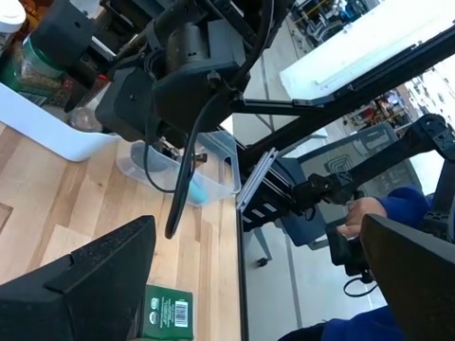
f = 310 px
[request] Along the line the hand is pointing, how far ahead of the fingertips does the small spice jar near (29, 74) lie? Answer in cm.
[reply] The small spice jar near (29, 74) is 21 cm ahead.
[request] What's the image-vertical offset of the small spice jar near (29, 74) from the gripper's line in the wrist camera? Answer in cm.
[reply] It's 5 cm up.
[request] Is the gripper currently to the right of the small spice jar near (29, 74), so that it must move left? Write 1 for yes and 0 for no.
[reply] 1
